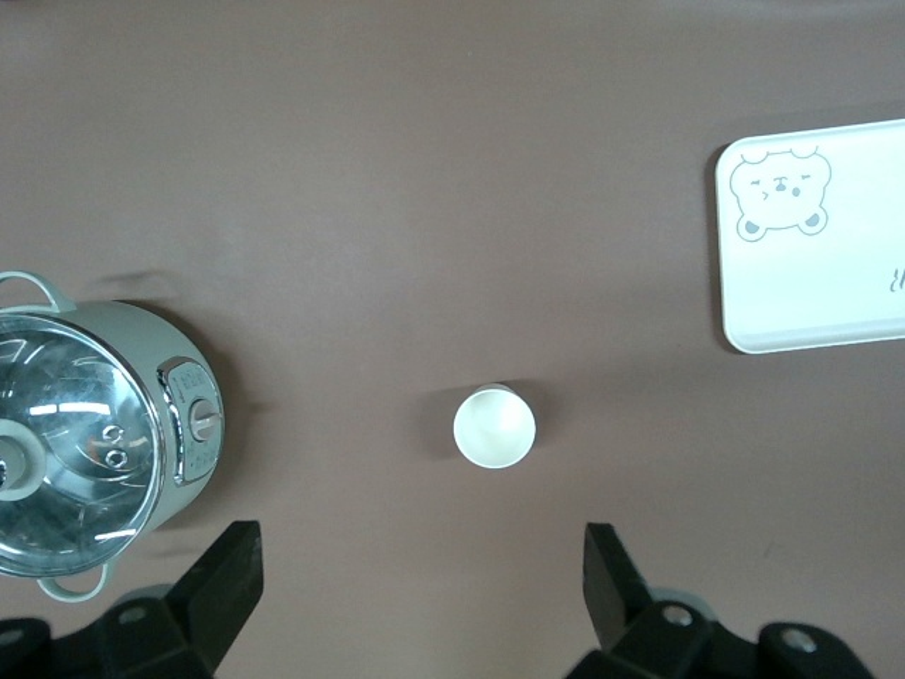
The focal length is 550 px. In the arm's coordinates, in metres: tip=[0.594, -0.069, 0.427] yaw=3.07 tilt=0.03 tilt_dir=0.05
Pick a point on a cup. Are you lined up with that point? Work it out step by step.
Cup: at (495, 427)
Where the gripper would land: (459, 366)
Offset right in the image ~ 0.036 m
Offset up in the image ~ -0.058 m
Image right, in the arm's axes = (cos(yaw), sin(yaw)) = (cos(3.07), sin(3.07)) = (-0.997, 0.072)
Image up, in the arm's axes = (-sin(yaw), cos(yaw)) = (-0.072, -0.997)
Move = offset right * image right + offset up * image up = 0.036 * (-0.997, 0.072) + (-0.058) * (-0.072, -0.997) = (-0.032, 0.060) m
Goal = tip + move = (0.594, -0.069) + (-0.032, 0.060) = (0.562, -0.009) m
Length of the move = sqrt((-0.032)**2 + 0.060**2) = 0.068 m
Lined up (within 0.02 m)? 0.068 >= 0.02, so no
